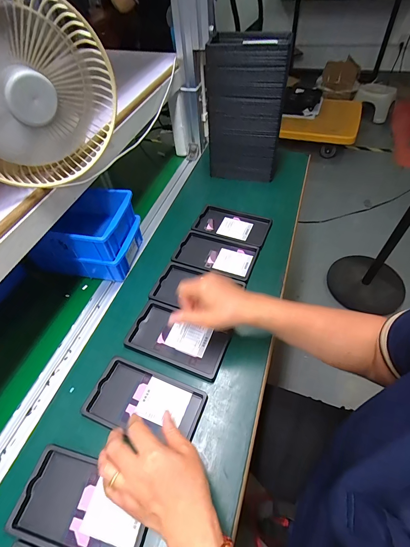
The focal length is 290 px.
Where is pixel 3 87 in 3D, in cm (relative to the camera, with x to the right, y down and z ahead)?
(-21.5, -19.9, 31.3)

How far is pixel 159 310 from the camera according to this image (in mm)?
529

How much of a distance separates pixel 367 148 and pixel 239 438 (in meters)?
2.198

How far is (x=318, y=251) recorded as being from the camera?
1.242 meters

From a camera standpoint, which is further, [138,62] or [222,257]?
[138,62]

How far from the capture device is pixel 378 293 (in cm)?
132.8

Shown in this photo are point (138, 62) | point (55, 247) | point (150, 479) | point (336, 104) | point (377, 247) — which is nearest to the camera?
point (150, 479)

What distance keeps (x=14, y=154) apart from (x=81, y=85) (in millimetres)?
128

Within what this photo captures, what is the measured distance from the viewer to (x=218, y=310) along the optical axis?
41.3 cm

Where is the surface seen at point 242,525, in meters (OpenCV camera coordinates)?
(0.070, 0.465, 0.541)

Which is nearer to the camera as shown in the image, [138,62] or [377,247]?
[138,62]

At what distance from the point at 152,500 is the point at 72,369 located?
0.263 metres

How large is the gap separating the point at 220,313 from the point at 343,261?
1.100 metres

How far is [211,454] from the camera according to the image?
38.7 centimetres

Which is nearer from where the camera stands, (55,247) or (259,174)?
(55,247)

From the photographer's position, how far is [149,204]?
3.355 feet

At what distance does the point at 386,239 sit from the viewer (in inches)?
46.03

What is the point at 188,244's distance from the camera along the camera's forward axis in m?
0.630

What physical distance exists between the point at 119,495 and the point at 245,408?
189 mm

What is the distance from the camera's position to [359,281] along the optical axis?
4.384ft

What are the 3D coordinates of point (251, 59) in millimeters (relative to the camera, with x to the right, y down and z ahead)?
(87, -399, 548)

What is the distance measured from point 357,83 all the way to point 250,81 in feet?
6.645

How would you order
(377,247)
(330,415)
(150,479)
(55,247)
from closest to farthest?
(150,479)
(55,247)
(330,415)
(377,247)
